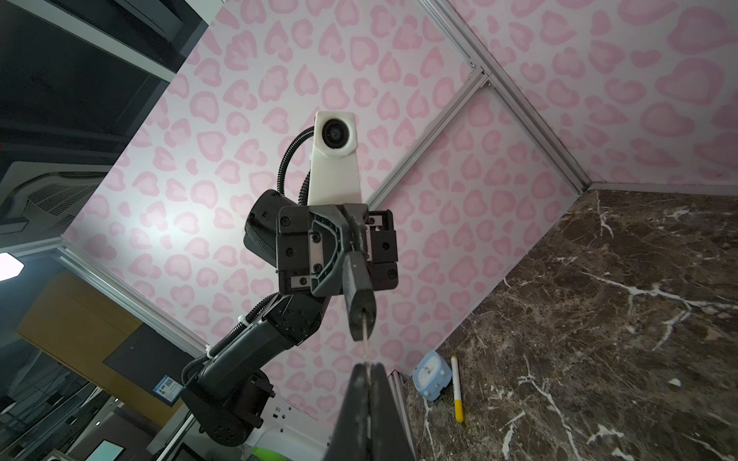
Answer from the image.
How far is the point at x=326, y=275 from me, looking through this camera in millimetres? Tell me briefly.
Its depth is about 176 millimeters.
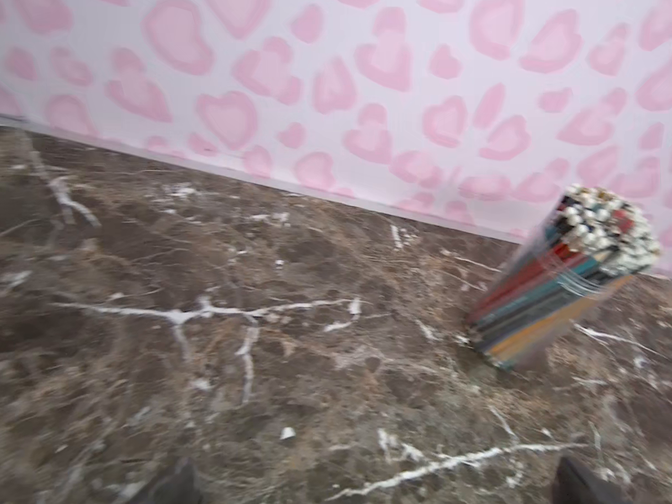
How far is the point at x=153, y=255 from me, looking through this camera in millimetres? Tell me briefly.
Its depth is about 398 millimeters.
